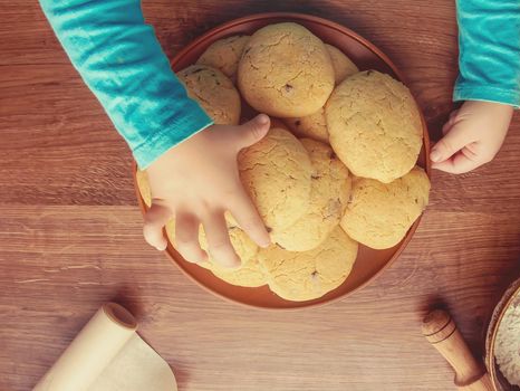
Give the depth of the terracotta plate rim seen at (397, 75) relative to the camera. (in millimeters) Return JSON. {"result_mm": 768}
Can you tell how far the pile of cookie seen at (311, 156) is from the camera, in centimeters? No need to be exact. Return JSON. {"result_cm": 72}
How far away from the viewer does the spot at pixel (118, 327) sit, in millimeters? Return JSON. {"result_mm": 813}
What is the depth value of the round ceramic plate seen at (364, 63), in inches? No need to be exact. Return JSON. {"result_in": 30}
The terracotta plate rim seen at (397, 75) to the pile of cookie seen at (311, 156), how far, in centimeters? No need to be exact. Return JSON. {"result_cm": 12}
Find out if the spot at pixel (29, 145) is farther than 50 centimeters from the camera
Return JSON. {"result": true}
